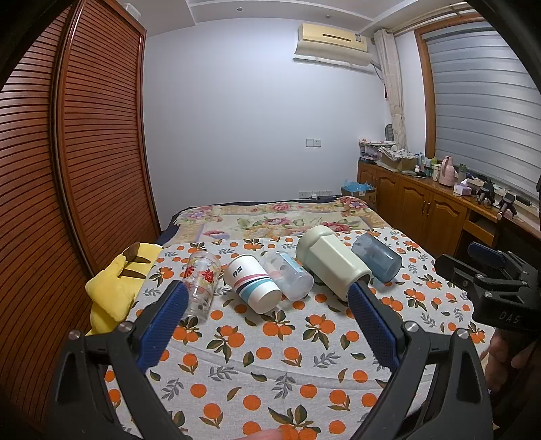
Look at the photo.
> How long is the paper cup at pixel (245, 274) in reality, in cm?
Maybe 10.0 cm.
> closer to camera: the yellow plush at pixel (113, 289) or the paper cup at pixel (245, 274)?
Pretty sure it's the paper cup.
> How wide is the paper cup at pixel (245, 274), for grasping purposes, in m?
0.056 m, roughly.
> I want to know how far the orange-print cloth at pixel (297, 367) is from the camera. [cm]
Maybe 22.0 cm.
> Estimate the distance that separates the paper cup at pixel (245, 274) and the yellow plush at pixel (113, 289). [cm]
roughly 40.7 cm
